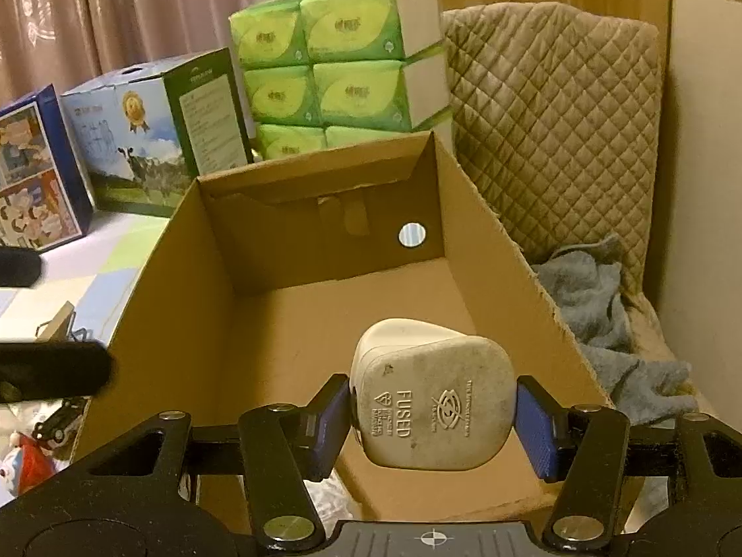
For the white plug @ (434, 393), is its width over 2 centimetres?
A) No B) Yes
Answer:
B)
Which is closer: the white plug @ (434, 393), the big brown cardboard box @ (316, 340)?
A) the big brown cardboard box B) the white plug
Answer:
B)
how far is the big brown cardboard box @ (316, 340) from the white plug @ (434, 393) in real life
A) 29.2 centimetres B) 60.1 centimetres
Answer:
A)
